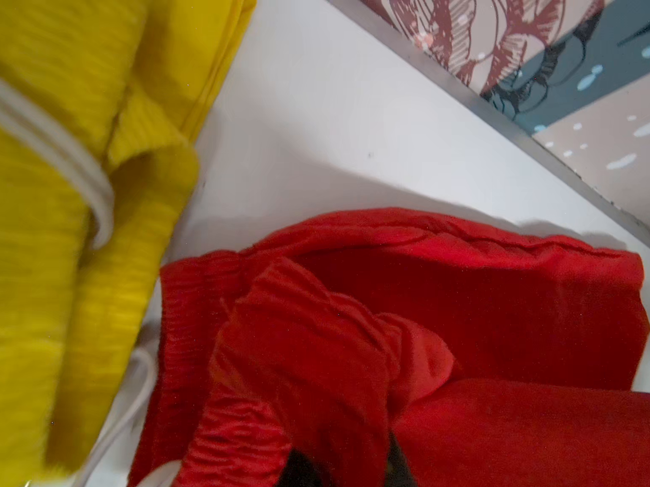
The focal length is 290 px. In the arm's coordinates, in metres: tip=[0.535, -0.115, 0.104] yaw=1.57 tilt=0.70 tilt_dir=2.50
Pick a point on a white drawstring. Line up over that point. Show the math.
White drawstring: pixel (48, 138)
Where the gripper would land: (273, 348)
Error right in the image ≈ -0.089 m
Error up in the image ≈ 0.088 m
Image right, in the arm's axes = (cos(yaw), sin(yaw)) = (cos(1.57), sin(1.57)) = (0.001, 1.000)
Image up, in the arm's axes = (-sin(yaw), cos(yaw)) = (-1.000, 0.001)
Move = error right × image right + error up × image up = -0.089 × (0.001, 1.000) + 0.088 × (-1.000, 0.001) = (-0.088, -0.089) m
New position = tip + move = (0.535, -0.115) + (-0.088, -0.089) = (0.447, -0.204) m
Distance to move = √((-0.088)² + (-0.089)²) = 0.125 m
Lined up before the move (within 0.02 m)? 0.125 ≥ 0.02, so no
